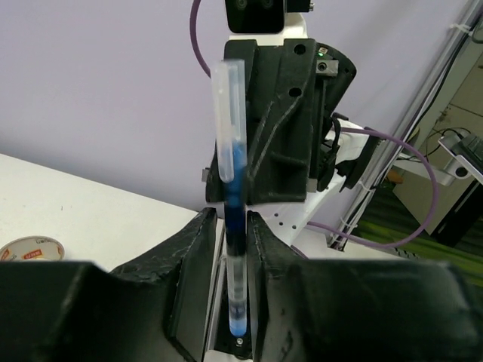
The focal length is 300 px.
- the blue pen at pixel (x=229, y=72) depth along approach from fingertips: 0.6 inches.
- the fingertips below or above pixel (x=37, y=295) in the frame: Above.
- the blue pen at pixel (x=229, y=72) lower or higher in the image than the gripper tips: Higher.
